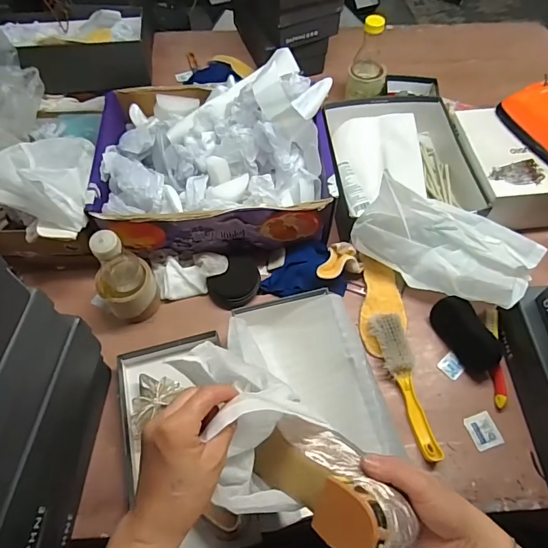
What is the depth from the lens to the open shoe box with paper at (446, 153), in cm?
86.3
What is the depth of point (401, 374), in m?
0.643
